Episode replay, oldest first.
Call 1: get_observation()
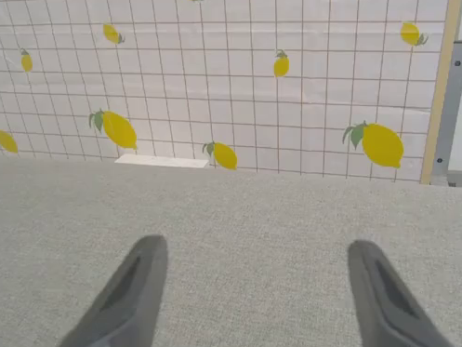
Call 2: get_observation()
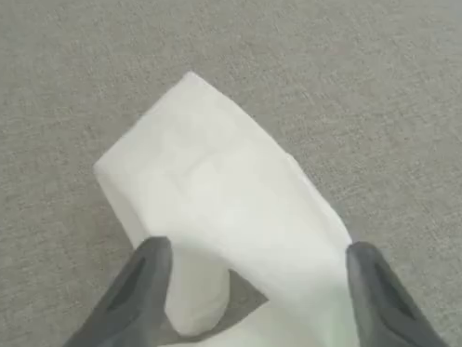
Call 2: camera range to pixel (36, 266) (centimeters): 16.6
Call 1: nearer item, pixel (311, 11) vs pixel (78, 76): pixel (311, 11)
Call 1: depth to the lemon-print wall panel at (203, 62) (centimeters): 94.0
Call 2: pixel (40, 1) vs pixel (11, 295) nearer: pixel (11, 295)
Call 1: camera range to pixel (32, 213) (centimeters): 39.5
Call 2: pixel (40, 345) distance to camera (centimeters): 15.0
